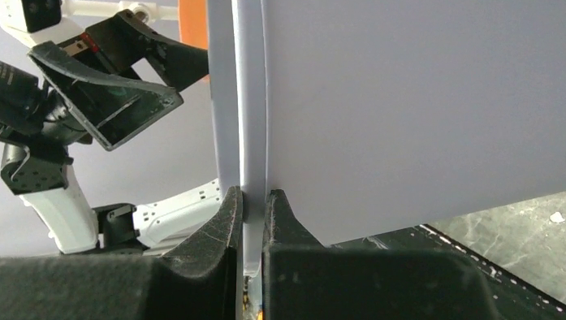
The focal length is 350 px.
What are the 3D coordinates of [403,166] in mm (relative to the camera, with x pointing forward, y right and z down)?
(160, 54, 3)

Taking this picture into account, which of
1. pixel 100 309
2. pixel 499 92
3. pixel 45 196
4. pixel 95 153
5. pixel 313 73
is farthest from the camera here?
pixel 95 153

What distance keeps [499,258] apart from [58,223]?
561mm

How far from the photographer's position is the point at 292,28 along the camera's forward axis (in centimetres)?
12.3

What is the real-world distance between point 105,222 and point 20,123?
28.4cm

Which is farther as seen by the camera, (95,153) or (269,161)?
(95,153)

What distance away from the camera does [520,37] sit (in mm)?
151

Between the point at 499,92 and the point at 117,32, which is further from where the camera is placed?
the point at 117,32

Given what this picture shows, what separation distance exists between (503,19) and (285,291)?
162 mm

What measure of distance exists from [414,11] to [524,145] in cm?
9.4

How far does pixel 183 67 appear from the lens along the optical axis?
0.368 metres

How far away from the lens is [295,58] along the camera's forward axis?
12.7 centimetres

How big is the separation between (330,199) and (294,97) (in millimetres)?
51

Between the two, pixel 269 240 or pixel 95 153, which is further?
pixel 95 153

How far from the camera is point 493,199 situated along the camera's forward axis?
185mm

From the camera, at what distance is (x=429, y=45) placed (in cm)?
14.0

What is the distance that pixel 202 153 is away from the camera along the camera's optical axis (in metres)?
0.897

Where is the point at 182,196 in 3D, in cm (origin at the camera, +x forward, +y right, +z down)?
(61.9, -17.8, 6.5)

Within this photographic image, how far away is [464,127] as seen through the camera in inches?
6.28

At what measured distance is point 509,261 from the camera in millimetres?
359

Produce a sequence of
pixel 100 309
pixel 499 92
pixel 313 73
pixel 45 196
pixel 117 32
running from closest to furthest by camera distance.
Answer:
pixel 100 309 < pixel 313 73 < pixel 499 92 < pixel 117 32 < pixel 45 196

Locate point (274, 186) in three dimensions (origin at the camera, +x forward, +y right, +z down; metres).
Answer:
(0.146, -0.003, 0.011)

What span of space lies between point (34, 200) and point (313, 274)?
52.1 centimetres
